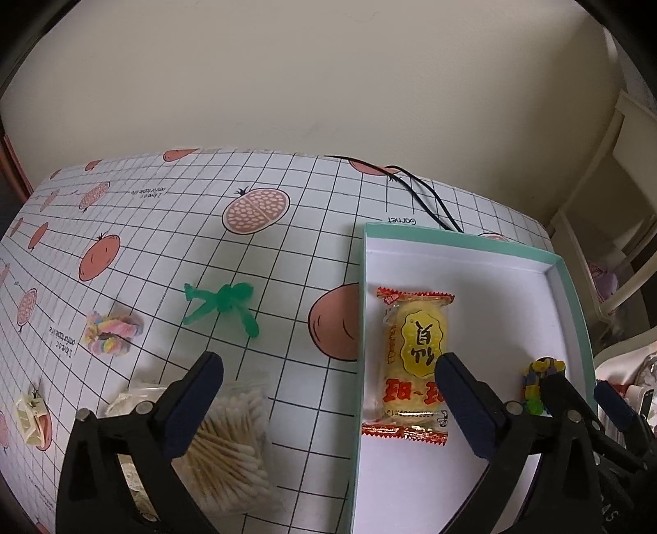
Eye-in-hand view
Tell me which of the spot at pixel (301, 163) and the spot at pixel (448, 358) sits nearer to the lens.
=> The spot at pixel (448, 358)
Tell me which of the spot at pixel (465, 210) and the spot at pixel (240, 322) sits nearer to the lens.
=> The spot at pixel (240, 322)
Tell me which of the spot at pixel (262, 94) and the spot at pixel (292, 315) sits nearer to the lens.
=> The spot at pixel (292, 315)
